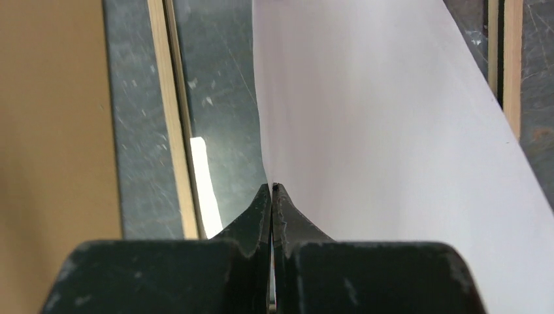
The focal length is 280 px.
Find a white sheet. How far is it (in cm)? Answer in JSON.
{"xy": [395, 158], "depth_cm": 26.9}
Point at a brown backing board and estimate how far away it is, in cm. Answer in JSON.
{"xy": [58, 174], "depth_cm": 32.7}
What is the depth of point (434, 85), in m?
0.26
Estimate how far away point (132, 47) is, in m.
0.30
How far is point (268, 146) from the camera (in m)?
0.29
